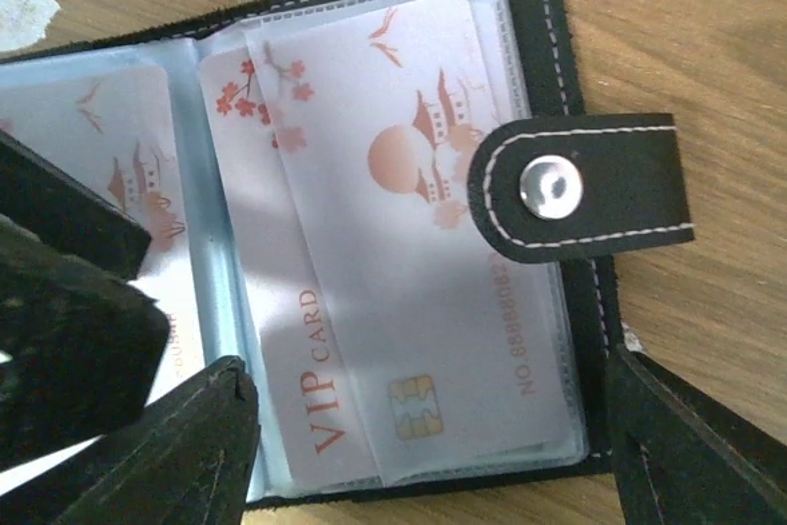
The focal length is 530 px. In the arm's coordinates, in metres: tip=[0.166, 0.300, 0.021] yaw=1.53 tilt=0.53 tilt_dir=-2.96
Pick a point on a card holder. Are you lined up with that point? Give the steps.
Card holder: pixel (621, 156)
Spot straight below the gripper: (432, 385)
Gap right in the image ≈ 0.032 m
Gap up in the image ≈ 0.040 m
Image right, in the arm's axes = (cos(yaw), sin(yaw)) = (cos(1.53), sin(1.53)) = (0.041, 0.999)
Image up, in the arm's axes = (-sin(yaw), cos(yaw)) = (-0.999, 0.041)
Move = gap right × image right + gap up × image up = 0.032 × (0.041, 0.999) + 0.040 × (-0.999, 0.041) = (-0.039, 0.034) m
New position = tip + move = (0.166, 0.300) + (-0.039, 0.034) = (0.127, 0.334) m
Distance to move = √((-0.039)² + 0.034²) = 0.052 m
Lined up (within 0.02 m)? 0.052 ≥ 0.02, so no
